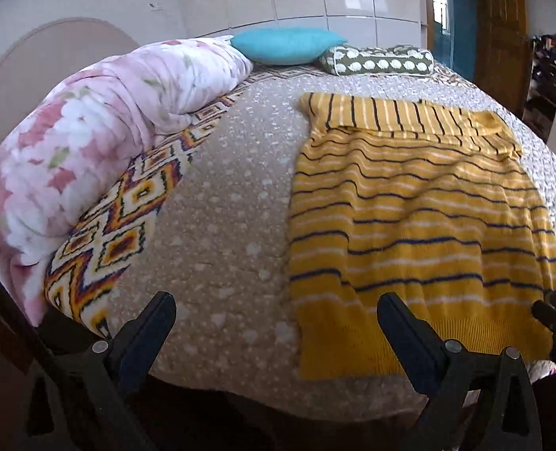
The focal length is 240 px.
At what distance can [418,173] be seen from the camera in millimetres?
274

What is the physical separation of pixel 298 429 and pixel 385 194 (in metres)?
0.26

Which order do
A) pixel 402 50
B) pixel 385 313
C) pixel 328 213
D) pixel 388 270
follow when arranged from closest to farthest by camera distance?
pixel 385 313 → pixel 388 270 → pixel 328 213 → pixel 402 50

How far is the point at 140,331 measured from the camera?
0.240ft

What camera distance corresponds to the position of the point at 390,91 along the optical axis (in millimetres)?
527

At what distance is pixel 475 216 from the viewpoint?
207mm

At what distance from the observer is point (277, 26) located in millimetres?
1583

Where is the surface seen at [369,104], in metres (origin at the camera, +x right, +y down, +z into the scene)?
(0.169, -0.222, 0.386)

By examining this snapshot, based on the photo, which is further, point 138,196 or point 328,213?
point 138,196

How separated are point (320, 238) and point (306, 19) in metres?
2.19

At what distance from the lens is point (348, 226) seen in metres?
0.21

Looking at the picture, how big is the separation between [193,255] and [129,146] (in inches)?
14.17

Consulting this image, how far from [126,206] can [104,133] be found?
6.15 inches

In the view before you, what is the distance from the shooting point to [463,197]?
22.5cm

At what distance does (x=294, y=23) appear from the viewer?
1.54 m

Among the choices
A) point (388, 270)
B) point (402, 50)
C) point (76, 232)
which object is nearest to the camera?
point (388, 270)

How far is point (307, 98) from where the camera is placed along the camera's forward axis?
428 mm

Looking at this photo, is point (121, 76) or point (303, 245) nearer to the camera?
point (303, 245)

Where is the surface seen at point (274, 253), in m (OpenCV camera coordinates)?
(-0.003, 0.028, 0.239)

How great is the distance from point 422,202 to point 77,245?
0.50 metres

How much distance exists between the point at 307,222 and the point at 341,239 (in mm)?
43

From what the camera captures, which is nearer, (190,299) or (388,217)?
(190,299)

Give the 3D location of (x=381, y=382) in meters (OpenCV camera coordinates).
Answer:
(0.081, 0.123, 0.149)
